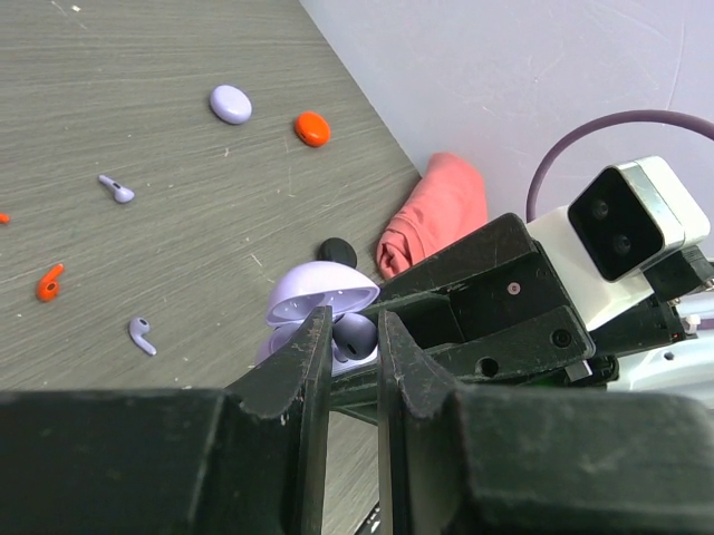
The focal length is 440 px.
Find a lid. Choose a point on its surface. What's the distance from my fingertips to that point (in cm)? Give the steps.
Where the fingertips would meet: pixel (350, 319), depth ≈ 14.9 cm
Lid: pixel (310, 284), depth ≈ 15.2 cm
Ahead = object depth − fingertip depth = 15.2 − 14.9 = 0.3 cm
Right of the fingertips ≈ -1.4 cm
Down from the fingertips ≈ -1.2 cm
Distance = √(ahead² + right² + down²) = √(0.3² + (-1.4)² + (-1.2)²) = 1.9 cm
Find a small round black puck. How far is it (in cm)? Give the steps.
Position in the image: (336, 250)
Edge pixels: (320, 247), (356, 255)
Size in the image = √((356 − 320)² + (255 − 247)²) = 37 px
Actual size ≈ 4.5 cm
Distance from the camera = focal length × actual size ÷ size in the image = 440 × 4.5 ÷ 37 = 53.5 cm
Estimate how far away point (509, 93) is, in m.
0.647
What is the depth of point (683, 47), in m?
0.517
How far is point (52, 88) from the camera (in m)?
0.402
